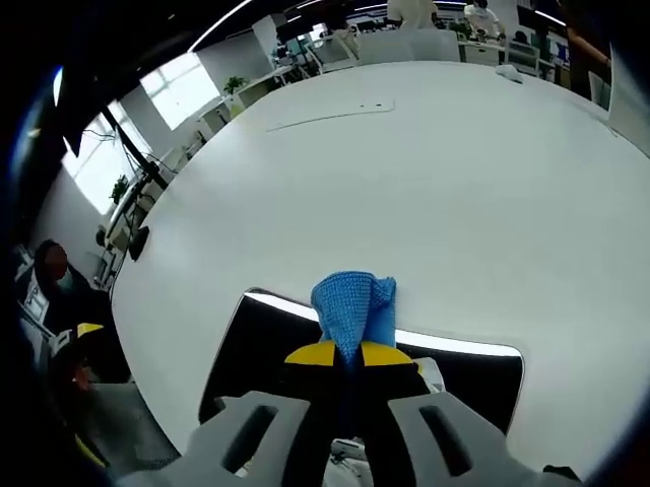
Work out how far the blue cloth at [353, 307] is from the camera's viewpoint.
=> About 10.2 cm
Find the real distance, not the image one, between point [211, 303] and the blue cloth at [353, 307].
=> About 16.9 cm
Is the distance from the camera to point [160, 186] smaller than the distance from the camera to point [414, 369]? (Y/N)
=> N
dist point [414, 369] to point [267, 69]?
=> About 572.5 cm
What is the depth value of point [175, 122]?
=> About 285.5 cm
Along the viewing direction, how far away is point [211, 303]?
=> About 19.1 cm
